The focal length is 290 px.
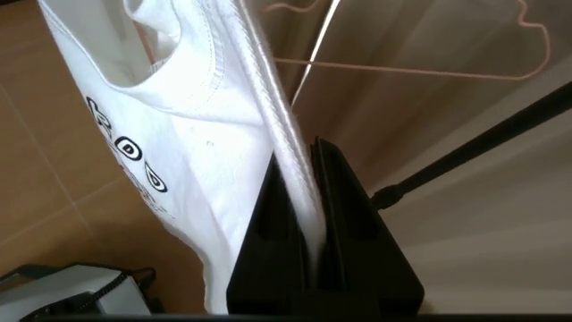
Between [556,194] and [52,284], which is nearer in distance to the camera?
[556,194]

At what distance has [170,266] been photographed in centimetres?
103.4

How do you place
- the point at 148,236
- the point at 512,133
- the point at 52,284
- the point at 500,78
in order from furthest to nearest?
1. the point at 148,236
2. the point at 52,284
3. the point at 500,78
4. the point at 512,133

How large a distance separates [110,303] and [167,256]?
28.8 cm

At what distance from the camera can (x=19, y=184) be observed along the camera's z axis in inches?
39.55

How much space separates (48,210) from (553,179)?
4.670ft

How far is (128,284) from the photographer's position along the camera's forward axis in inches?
30.88

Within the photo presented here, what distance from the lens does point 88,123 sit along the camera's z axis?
1.135 metres

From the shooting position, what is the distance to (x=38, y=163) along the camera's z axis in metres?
1.042

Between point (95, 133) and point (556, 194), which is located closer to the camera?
point (556, 194)

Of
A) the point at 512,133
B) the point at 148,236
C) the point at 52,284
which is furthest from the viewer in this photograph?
the point at 148,236

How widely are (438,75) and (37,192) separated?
1.304 metres

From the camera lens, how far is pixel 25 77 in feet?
3.715

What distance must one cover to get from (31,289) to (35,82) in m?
0.825

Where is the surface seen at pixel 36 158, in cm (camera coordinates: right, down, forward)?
(-91.7, -1.7, 104.5)

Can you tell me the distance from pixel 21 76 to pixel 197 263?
1.026 m

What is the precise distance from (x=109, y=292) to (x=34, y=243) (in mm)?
427

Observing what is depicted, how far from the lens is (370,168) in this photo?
0.936 metres

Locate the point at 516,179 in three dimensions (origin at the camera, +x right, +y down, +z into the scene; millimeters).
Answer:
(479, 33, 586)

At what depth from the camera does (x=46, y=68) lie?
3.821ft

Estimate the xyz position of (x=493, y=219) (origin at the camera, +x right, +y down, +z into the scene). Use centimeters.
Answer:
(50.1, 13.5, 67.9)

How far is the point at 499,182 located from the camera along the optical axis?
0.620 meters
